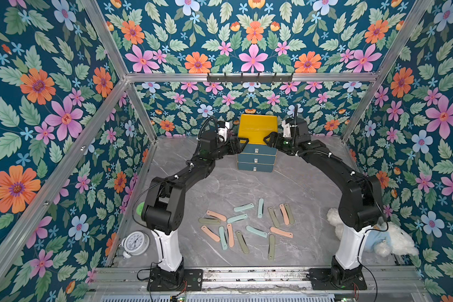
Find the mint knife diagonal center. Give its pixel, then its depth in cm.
(248, 227), 87.8 cm
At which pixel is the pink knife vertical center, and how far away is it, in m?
(229, 225), 0.880 m
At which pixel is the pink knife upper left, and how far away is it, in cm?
(213, 213), 91.3 cm
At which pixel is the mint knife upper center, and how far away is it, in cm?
(251, 205), 93.8 cm
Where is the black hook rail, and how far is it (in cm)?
(225, 79), 93.6 cm
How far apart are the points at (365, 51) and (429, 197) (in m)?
0.639
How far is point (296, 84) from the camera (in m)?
0.998
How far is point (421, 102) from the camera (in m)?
0.748
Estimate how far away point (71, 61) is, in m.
0.671
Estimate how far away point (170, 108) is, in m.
1.097
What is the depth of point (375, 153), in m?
1.003
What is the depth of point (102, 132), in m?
0.830
